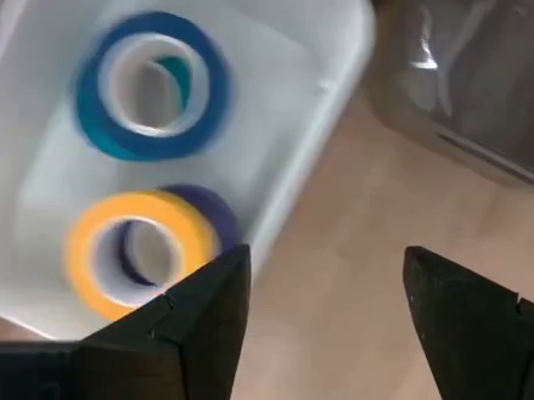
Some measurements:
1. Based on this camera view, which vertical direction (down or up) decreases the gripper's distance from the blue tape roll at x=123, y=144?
Up
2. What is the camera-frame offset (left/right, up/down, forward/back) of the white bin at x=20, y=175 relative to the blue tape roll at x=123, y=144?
7.5 cm left, 1.1 cm down, 4.2 cm forward
